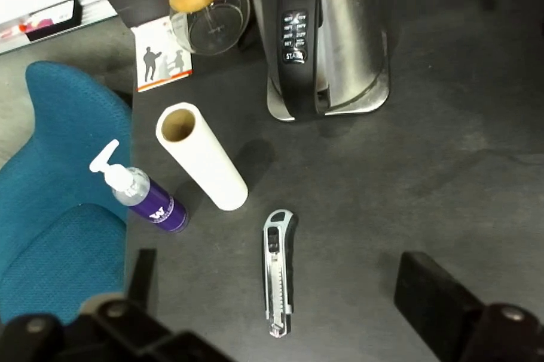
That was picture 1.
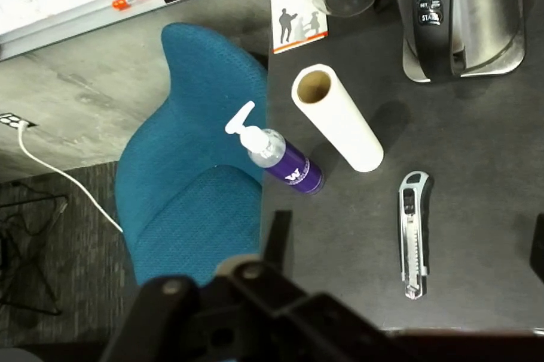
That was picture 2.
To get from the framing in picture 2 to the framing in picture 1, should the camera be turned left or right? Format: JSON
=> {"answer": "right"}
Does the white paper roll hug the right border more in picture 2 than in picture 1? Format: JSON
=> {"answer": "yes"}
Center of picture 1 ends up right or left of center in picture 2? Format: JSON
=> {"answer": "right"}
